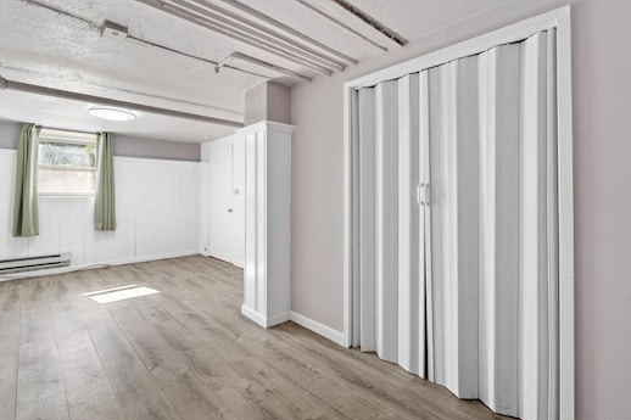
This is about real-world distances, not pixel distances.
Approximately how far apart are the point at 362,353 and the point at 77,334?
256 centimetres

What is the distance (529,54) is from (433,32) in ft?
2.02

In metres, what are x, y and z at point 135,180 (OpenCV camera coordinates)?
(-3.37, -0.55, 5.44)

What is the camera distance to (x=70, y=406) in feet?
5.79

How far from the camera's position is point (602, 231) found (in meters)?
1.57

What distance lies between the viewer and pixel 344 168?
264cm

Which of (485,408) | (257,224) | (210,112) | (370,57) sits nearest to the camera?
(485,408)

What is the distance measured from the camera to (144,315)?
123 inches

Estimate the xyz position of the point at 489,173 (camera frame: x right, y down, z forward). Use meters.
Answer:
(1.02, -0.22, 1.91)

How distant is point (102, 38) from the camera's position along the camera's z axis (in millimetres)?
1987

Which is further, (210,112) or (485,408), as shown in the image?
(210,112)

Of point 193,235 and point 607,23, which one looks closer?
point 607,23

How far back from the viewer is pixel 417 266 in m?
2.28

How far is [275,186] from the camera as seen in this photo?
300 cm

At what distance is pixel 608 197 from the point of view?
5.09 feet

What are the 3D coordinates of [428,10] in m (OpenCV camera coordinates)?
(0.66, -1.19, 1.83)

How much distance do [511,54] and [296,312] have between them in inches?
105

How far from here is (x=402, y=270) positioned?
233cm

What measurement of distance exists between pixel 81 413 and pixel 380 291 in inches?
81.6

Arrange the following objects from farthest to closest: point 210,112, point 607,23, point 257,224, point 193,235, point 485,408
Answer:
point 193,235 → point 210,112 → point 257,224 → point 485,408 → point 607,23

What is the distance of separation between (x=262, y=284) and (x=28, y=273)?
13.3ft

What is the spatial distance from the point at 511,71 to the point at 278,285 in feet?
8.15

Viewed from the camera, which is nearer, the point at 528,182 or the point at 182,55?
the point at 528,182
